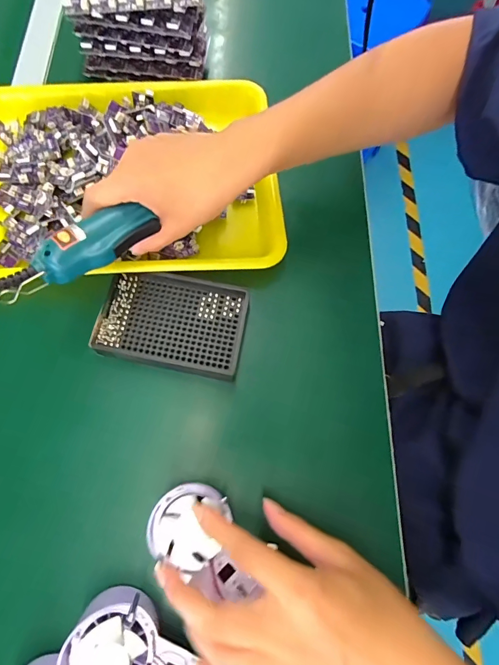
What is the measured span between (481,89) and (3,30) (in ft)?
5.40

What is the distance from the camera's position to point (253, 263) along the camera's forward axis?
1.196 feet

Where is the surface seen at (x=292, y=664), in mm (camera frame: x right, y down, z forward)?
(24, 195, 210)

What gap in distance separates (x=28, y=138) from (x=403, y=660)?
0.55 meters

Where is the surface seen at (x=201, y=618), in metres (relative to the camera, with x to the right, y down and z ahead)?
(-0.030, 0.174, 0.213)

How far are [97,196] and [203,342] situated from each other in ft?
0.51

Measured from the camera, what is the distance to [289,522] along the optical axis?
26.8 cm

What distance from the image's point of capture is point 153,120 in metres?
0.39

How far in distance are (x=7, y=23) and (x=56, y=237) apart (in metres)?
1.56

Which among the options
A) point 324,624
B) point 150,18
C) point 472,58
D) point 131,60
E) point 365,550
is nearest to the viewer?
point 324,624

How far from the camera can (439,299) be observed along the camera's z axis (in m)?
1.15

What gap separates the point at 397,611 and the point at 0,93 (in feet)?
1.99

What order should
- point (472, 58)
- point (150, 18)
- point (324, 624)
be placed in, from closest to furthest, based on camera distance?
point (324, 624)
point (472, 58)
point (150, 18)

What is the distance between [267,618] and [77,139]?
17.92 inches

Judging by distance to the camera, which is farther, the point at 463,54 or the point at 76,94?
the point at 76,94

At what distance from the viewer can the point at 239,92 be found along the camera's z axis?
442mm

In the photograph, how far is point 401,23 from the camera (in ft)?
3.58

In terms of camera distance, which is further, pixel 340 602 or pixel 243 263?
pixel 243 263

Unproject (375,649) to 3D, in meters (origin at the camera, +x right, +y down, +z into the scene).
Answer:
(0.071, 0.184, 0.212)

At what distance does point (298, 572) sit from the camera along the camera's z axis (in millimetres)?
222

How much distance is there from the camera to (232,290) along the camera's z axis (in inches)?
14.15

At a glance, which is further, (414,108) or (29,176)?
(29,176)

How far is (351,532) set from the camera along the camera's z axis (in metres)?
0.35
